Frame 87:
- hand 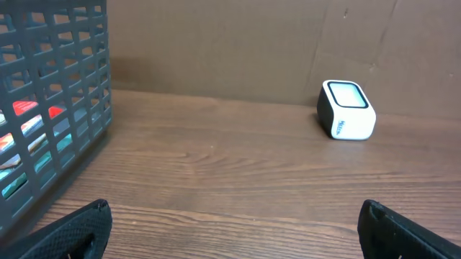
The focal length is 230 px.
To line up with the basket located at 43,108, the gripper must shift left.
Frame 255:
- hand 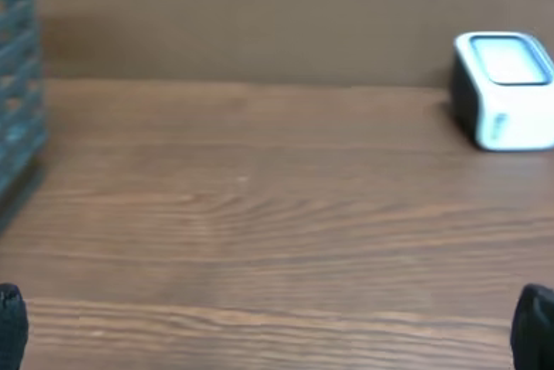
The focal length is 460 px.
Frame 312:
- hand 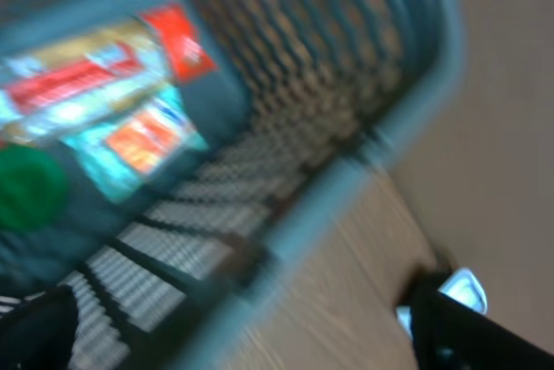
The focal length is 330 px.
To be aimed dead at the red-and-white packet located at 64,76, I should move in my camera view up.
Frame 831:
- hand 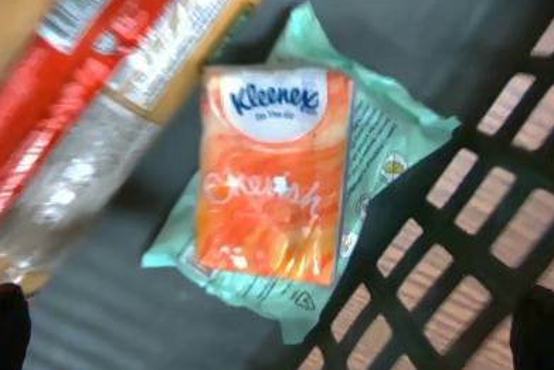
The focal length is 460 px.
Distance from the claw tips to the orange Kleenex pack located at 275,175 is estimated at 69 millimetres.
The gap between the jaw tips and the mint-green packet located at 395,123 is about 112 millimetres.
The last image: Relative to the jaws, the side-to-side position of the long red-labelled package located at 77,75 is 63 millimetres to the left.
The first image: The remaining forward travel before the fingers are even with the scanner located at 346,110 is 365 millimetres.
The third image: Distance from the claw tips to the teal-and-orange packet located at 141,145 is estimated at 301 millimetres.
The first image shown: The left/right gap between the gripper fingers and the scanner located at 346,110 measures 230 millimetres to the right.
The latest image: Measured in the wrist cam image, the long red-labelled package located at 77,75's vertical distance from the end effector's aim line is 25 millimetres up.
